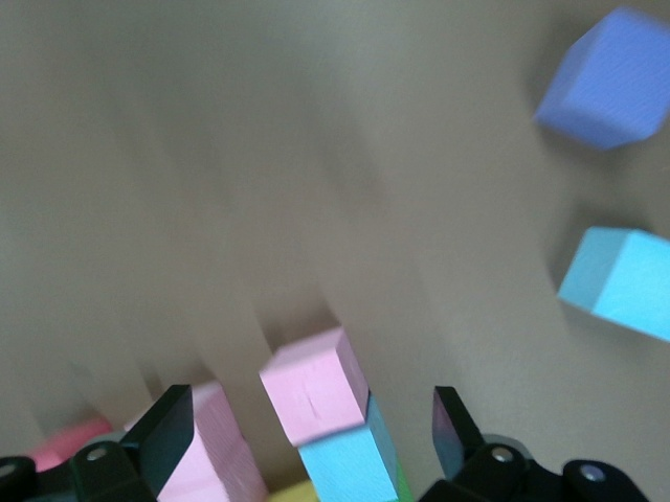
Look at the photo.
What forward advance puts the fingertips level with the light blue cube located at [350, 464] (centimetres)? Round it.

13 cm

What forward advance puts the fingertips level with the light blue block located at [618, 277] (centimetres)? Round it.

11 cm

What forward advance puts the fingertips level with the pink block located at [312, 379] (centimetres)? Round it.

14 cm

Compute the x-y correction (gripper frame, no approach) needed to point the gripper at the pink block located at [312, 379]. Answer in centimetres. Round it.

Left by 1 cm and down by 4 cm

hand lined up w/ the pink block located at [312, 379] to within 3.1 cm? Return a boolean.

False

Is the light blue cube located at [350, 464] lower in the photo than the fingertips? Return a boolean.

True

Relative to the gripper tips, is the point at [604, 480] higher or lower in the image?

Lower

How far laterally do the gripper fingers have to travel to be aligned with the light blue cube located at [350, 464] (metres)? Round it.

Right by 0.02 m

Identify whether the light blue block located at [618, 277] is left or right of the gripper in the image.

Right

